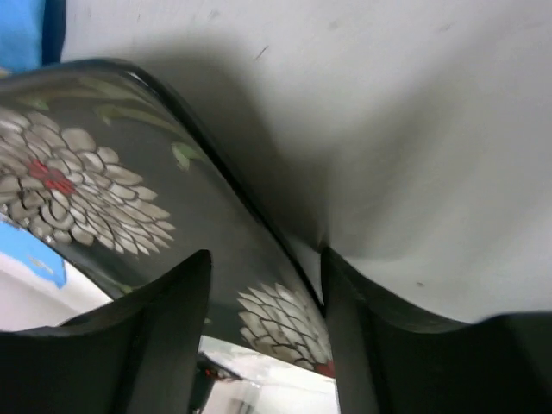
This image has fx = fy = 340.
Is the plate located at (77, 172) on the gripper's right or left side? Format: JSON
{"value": "left"}
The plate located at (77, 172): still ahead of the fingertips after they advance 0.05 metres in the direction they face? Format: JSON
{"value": false}
